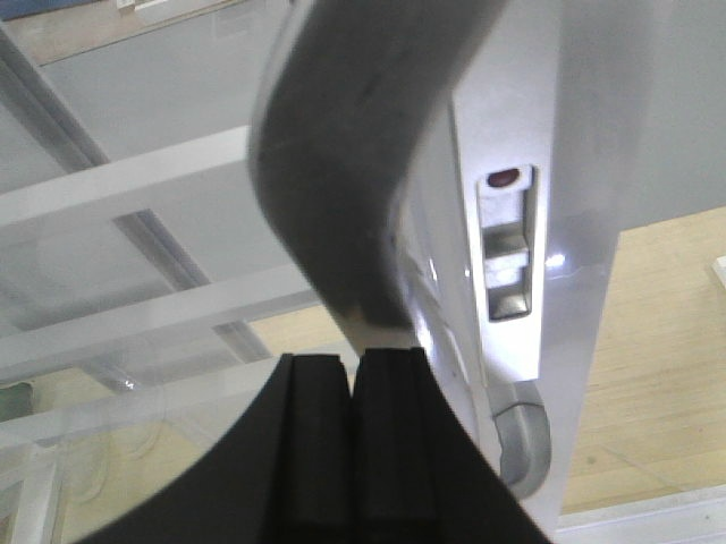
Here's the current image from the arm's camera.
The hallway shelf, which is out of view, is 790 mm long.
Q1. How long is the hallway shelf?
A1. 790 mm

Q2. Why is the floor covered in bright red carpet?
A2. The floor isn't red carpet; it looks like light brown wood.

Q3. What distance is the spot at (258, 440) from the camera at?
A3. 0.085 meters

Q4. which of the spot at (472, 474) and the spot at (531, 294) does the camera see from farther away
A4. the spot at (531, 294)

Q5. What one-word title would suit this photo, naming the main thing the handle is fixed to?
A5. Door

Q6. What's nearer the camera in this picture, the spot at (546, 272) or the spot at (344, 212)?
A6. the spot at (344, 212)

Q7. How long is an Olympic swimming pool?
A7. An Olympic swimming pool is 50 metres long.

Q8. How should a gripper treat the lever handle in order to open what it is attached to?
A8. Grip it firmly but gently, turn it about its pivot, and then push or pull while keeping clear of the glass.

